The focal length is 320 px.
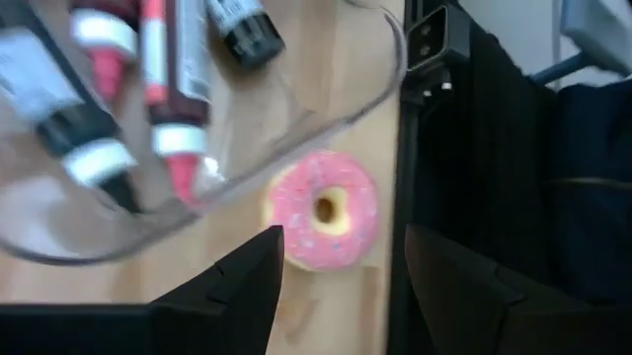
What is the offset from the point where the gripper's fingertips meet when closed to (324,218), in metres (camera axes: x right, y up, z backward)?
(-0.006, -0.006, -0.103)

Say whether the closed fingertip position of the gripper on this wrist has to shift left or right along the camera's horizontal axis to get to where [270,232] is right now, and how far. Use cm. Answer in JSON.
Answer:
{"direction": "left", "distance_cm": 2.5}

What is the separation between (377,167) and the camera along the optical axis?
267mm

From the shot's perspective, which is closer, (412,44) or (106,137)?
(106,137)

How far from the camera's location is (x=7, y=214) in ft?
0.548

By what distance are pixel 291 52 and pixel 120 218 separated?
167mm

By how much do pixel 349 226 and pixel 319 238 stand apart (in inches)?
0.90

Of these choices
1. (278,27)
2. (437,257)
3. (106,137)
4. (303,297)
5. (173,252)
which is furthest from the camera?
(278,27)

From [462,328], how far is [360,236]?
0.145 m

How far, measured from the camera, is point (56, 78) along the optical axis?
0.153 m

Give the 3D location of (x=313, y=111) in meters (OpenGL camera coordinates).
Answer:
(-0.004, 0.053, -0.249)

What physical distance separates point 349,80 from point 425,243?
0.203 m

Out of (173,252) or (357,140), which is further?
(357,140)

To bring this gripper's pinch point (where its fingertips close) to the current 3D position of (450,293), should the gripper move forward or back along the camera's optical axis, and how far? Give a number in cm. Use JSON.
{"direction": "back", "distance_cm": 3.1}

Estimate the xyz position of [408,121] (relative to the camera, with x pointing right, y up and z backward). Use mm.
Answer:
(79, 52, -281)

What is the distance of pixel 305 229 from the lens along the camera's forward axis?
0.203m

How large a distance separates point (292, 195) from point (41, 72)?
5.56 inches

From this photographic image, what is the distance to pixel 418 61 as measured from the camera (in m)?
0.264

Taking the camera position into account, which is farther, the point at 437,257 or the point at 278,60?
the point at 278,60

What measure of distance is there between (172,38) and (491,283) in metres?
0.191

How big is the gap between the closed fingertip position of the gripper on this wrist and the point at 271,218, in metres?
0.103

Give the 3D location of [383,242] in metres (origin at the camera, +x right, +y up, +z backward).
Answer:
(0.052, -0.050, -0.259)

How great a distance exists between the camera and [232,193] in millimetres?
215

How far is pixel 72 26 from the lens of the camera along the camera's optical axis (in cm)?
18.7

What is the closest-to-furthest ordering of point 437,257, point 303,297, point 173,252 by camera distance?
1. point 437,257
2. point 173,252
3. point 303,297

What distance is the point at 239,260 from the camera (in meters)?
0.076

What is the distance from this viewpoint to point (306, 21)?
0.258 meters
